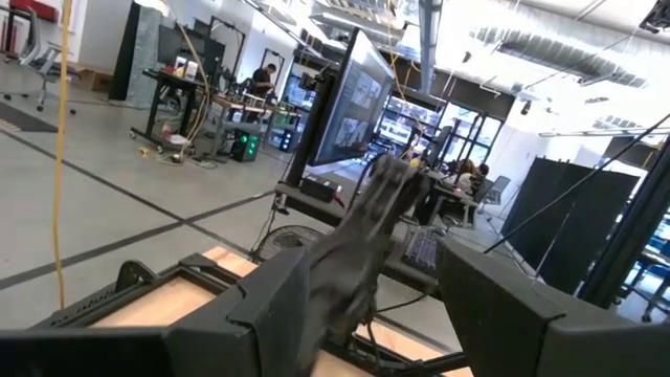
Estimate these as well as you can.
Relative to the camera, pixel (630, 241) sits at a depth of 0.5 m.
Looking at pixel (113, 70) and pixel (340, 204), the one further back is pixel (113, 70).
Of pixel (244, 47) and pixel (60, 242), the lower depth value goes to pixel (60, 242).
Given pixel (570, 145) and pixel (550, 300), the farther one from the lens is pixel (570, 145).
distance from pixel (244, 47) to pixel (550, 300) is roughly 5.9 m
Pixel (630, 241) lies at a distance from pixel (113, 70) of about 6.3 m.
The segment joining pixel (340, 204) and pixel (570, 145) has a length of 4.9 m.
